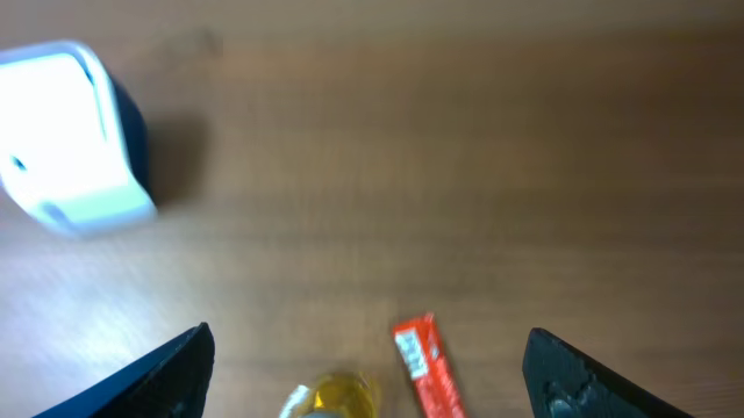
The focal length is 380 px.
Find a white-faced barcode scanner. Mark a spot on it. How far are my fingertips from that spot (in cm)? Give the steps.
Where the fingertips would meet: pixel (367, 346), depth: about 9.5 cm
White-faced barcode scanner: pixel (73, 132), depth: about 27.3 cm
Ahead = object depth - fingertip depth = 27.3 - 9.5 = 17.8 cm
Right of the fingertips: about -21.5 cm
Down from the fingertips: about -9.0 cm
Total distance = sqrt(ahead^2 + right^2 + down^2) = sqrt(17.8^2 + (-21.5)^2 + (-9.0)^2) = 29.3 cm
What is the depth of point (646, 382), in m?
0.270
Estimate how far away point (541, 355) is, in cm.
8.5
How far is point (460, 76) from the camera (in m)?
0.370
